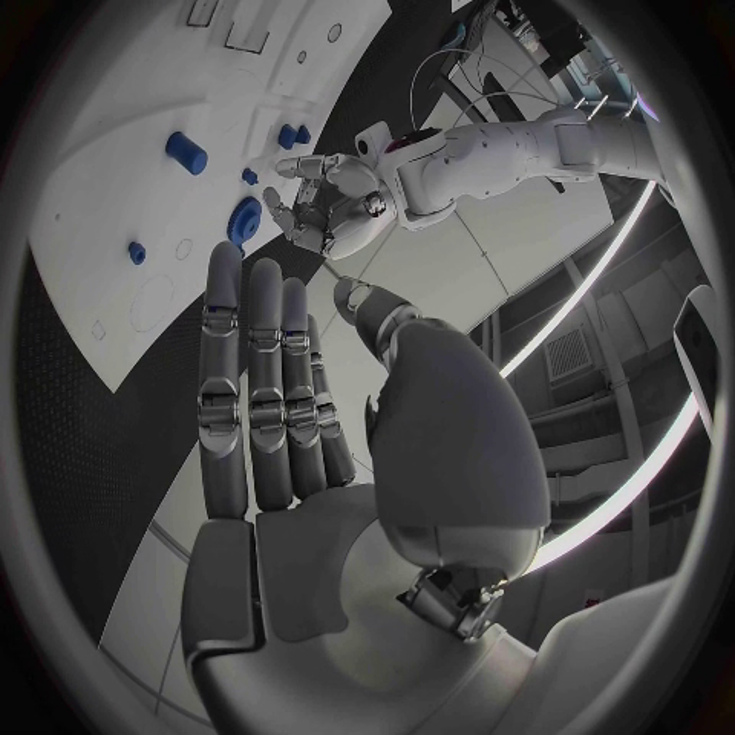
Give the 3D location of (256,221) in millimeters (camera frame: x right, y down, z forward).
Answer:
(-148, -165, 246)

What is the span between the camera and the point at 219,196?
17.0 cm

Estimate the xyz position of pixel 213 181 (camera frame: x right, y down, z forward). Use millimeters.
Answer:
(-151, -152, 147)

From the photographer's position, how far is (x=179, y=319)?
9.03 inches

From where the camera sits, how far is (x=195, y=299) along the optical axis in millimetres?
242

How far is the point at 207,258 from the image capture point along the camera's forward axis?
0.222 metres

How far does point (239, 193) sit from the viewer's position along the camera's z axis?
197 millimetres

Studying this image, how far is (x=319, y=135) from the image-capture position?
0.253 m

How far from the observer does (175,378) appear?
29.3cm

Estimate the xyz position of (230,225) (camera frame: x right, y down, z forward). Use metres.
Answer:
(-0.171, -0.147, 0.216)

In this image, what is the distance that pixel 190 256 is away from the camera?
185 mm

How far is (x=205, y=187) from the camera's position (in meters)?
0.144
